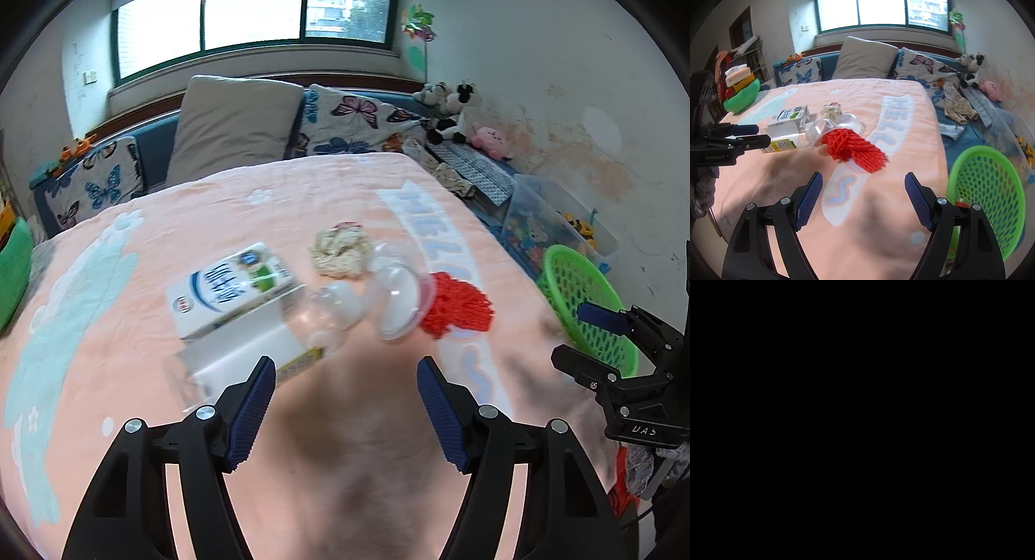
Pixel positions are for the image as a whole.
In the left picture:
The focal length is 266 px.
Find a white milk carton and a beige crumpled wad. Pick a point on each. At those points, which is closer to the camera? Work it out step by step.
White milk carton: at (230, 291), depth ~ 20.4 cm
Beige crumpled wad: at (340, 252), depth ~ 25.3 cm
Compare the depths: 20.4 < 25.3
Closer: white milk carton
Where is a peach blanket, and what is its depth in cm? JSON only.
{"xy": [354, 451], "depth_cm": 17.1}
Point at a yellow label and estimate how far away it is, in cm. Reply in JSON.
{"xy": [301, 365], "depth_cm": 19.7}
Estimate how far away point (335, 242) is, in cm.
25.1
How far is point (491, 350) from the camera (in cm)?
23.3
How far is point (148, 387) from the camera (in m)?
0.183
